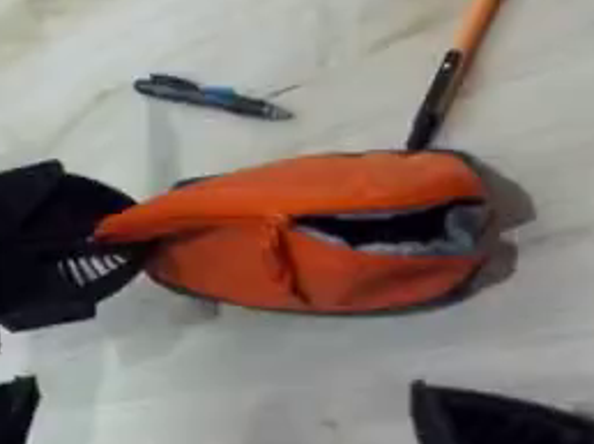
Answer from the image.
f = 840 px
Query: How much is the width of the orange bag? A rough figure will do. Use a full sentence.
Result: The real-world width of the orange bag is close to 8 centimeters.
Query: Distance, the orange pen located at (473, 26) to the orange bag located at (321, 233)? A rough figure will do. Use a full sentence.
Result: distance from the orange pen located at (473, 26) to the orange bag located at (321, 233) is roughly 15 centimeters
Query: Depth reading at the orange bag? A rough figure will do. Use a full sentence.
Result: The camera depth at the orange bag is 39 centimeters.
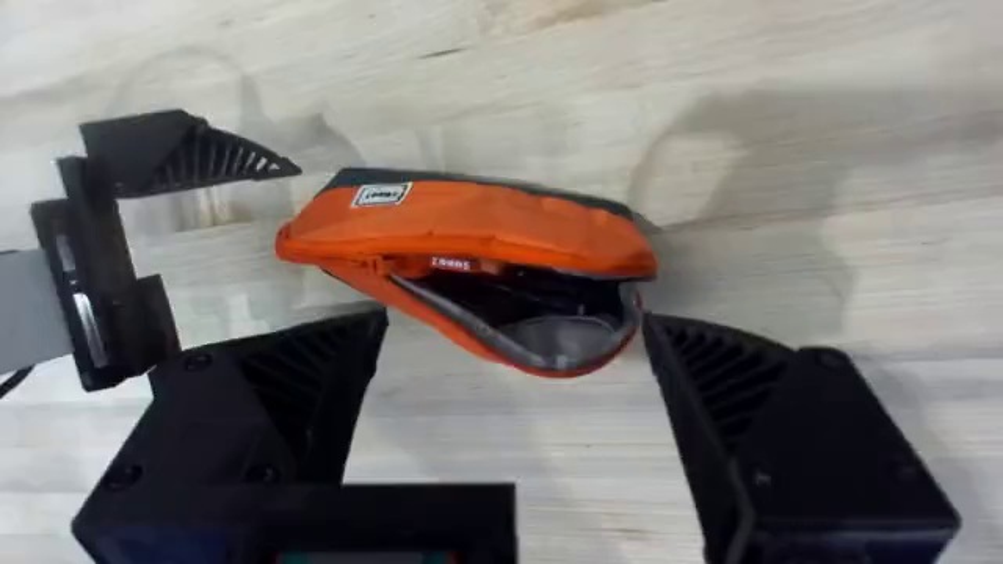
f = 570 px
Query: Depth reading at the orange bag? A rough figure will do. Use a full sentence.
Result: The camera depth at the orange bag is 29 centimeters.
